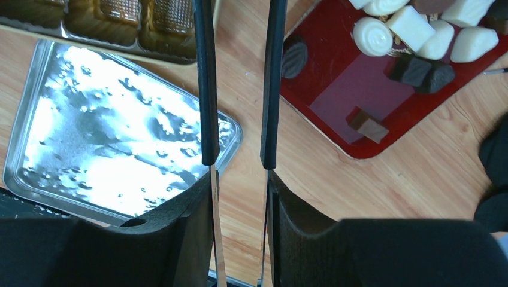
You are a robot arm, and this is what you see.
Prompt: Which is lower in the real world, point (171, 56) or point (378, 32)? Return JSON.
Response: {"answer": "point (378, 32)"}

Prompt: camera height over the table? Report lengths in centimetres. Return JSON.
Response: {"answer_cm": 23.6}

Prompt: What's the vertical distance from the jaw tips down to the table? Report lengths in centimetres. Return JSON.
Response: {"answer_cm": 11.8}

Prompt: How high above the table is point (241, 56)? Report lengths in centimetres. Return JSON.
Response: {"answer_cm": 0.0}

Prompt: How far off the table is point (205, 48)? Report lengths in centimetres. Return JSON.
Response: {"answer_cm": 12.5}

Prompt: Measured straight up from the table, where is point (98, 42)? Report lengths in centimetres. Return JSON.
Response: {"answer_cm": 5.4}

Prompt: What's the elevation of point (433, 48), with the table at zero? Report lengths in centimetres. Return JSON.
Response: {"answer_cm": 1.9}

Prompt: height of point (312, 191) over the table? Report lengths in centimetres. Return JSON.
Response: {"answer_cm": 0.0}

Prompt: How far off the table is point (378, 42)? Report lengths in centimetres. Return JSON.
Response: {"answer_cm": 1.7}

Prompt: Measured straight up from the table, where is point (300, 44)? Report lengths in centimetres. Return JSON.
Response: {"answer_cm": 1.6}

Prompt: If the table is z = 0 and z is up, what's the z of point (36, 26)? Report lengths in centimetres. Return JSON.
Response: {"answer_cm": 5.4}

